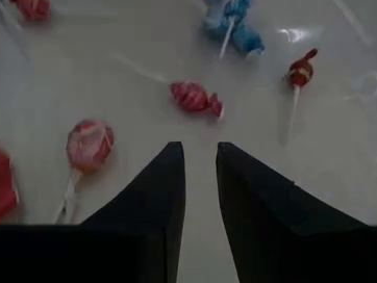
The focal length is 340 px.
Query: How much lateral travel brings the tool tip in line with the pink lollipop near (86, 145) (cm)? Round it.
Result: The left/right displacement of the pink lollipop near (86, 145) relative to the tool tip is 6 cm left.
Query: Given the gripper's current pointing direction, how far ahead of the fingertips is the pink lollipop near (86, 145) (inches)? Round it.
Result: To be level with the pink lollipop near (86, 145), the gripper must still advance 3 in.
